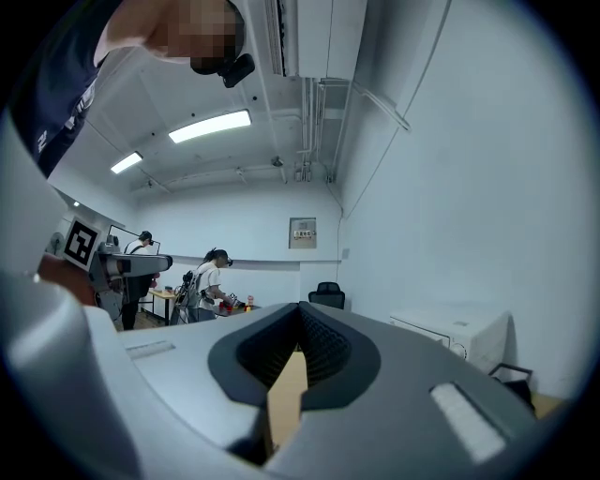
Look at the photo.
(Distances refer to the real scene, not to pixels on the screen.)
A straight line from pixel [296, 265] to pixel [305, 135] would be 203.0 cm long.
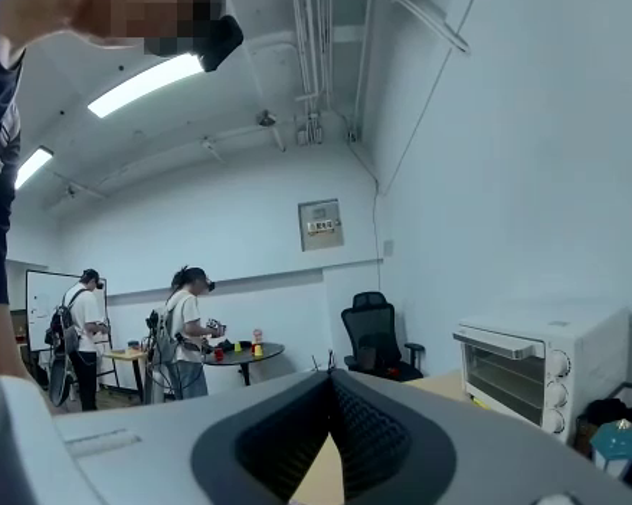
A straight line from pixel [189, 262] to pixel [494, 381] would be 287.8 cm long.
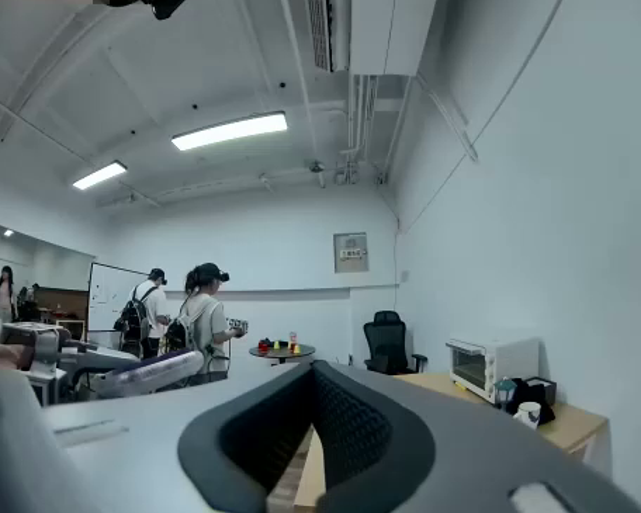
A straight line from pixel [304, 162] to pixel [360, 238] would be 130.5 cm long.
